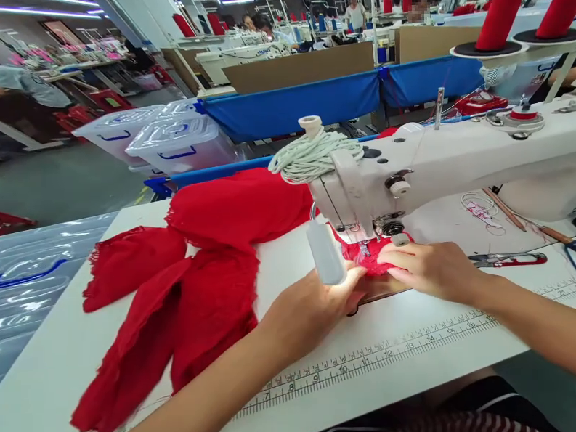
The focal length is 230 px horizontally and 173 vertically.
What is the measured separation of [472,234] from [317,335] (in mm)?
279

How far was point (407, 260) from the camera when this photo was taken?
0.234 m

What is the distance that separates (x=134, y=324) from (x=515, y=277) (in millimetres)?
462

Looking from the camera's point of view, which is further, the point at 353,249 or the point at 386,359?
the point at 353,249

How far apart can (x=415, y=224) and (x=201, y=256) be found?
1.094ft

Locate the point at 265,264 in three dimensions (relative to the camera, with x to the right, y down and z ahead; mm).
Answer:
(-31, 101, 400)

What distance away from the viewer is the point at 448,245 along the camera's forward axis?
233mm

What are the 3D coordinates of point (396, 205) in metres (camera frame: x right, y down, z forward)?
(0.095, -0.012, 0.191)

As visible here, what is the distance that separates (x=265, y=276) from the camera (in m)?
0.386

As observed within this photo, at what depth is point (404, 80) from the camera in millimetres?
1351

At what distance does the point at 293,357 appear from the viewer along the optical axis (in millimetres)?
228

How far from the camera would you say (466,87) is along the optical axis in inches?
61.06

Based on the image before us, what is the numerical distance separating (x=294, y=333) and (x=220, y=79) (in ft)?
6.733

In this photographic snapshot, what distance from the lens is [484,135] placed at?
149mm

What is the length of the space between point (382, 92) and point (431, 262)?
180.6cm

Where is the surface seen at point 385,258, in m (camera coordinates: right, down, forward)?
(0.117, 0.071, 0.269)

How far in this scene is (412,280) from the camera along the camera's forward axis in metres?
0.241

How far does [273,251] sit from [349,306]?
181mm

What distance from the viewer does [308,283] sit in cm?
24.7

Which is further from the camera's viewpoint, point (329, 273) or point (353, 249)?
point (353, 249)
